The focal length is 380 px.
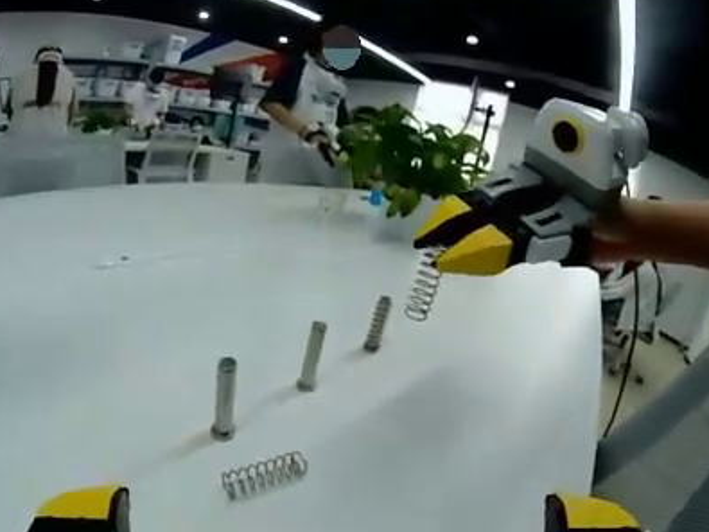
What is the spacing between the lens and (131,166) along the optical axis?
2.60 m

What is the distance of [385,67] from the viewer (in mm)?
5412

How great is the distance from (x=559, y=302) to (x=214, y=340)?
29.36 inches

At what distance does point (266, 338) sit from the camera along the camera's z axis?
0.35 metres

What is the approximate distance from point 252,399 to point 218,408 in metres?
0.05

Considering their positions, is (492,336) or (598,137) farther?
(492,336)

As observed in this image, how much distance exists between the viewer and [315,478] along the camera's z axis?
0.669 feet

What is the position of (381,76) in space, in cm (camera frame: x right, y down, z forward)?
(42.9, -302.3, 549.3)

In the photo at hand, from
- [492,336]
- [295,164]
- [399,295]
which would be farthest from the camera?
[295,164]

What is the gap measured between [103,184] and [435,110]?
516.3 cm

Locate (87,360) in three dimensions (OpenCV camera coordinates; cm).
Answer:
(-21.8, 6.9, 24.7)

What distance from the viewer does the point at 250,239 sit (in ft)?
2.15

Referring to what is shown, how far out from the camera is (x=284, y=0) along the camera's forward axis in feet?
12.38

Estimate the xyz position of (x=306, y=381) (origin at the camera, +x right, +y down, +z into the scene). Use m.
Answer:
(-0.039, 0.092, 0.291)

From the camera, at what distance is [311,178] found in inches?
64.47

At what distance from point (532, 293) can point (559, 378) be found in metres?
0.41

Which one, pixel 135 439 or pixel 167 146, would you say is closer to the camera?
pixel 135 439

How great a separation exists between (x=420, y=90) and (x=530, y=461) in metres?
5.91

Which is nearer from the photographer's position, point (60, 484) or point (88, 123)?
point (60, 484)

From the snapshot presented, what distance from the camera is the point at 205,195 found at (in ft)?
3.26

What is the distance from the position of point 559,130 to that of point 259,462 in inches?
11.53

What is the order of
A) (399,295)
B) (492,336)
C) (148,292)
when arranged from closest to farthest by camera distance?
(148,292)
(492,336)
(399,295)

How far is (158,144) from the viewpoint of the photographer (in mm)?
2559
